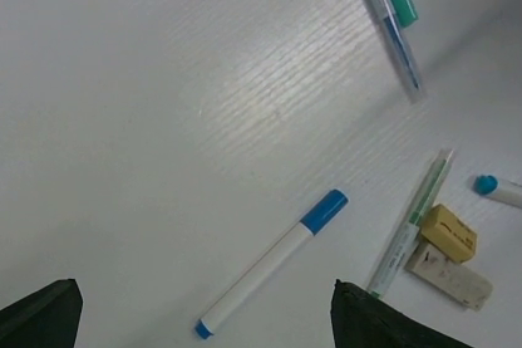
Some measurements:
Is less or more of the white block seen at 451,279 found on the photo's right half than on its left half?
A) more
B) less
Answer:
A)
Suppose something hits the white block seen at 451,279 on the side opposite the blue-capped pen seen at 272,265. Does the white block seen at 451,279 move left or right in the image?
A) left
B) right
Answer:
A)
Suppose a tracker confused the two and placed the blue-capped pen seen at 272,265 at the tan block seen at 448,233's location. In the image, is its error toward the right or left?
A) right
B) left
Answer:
A)
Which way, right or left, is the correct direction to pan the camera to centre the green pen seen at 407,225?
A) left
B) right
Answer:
B)
